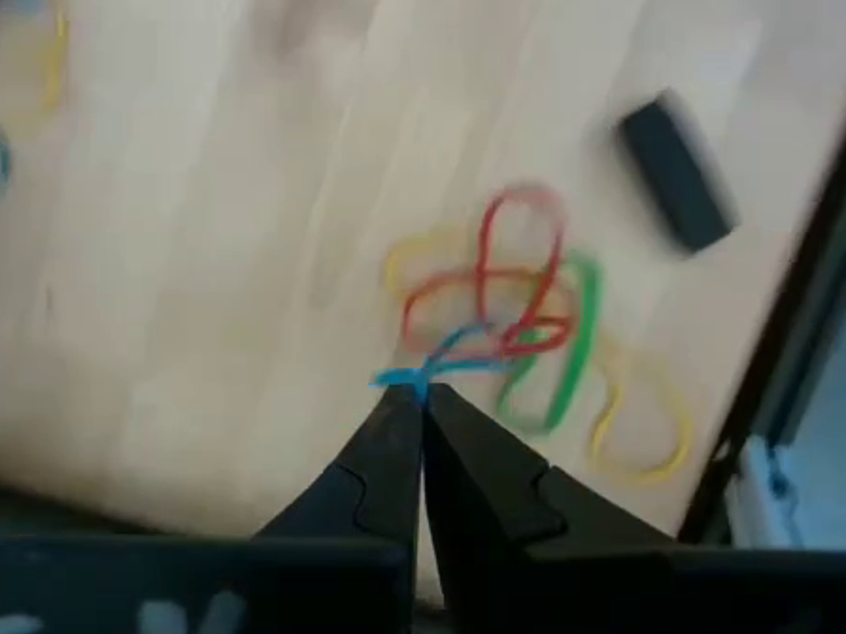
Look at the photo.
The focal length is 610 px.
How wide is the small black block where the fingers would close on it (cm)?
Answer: 2.1 cm
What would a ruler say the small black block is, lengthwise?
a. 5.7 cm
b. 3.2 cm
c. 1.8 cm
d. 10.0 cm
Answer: a
